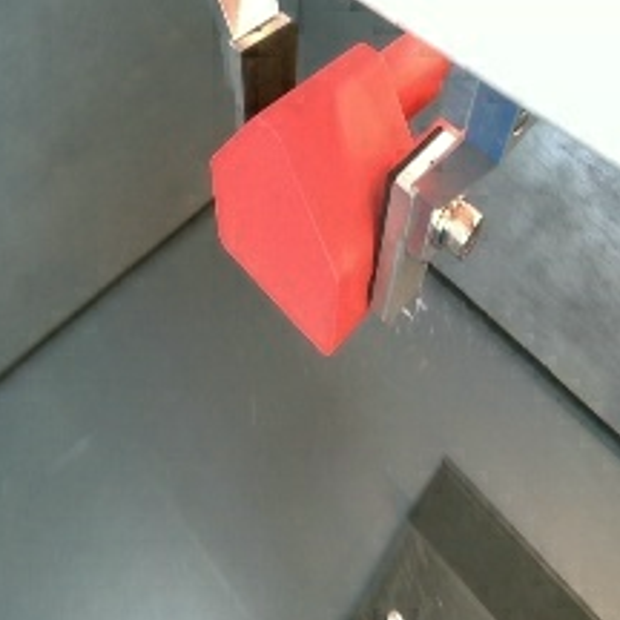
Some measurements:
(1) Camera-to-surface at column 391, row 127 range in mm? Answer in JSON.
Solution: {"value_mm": 136}
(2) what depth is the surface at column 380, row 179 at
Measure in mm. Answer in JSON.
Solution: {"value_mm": 131}
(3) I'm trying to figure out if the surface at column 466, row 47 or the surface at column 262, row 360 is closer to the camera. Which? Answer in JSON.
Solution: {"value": "surface at column 466, row 47"}
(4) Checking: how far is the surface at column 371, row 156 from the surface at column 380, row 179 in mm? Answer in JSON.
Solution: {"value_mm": 6}
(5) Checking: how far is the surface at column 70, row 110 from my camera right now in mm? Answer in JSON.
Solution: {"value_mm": 318}
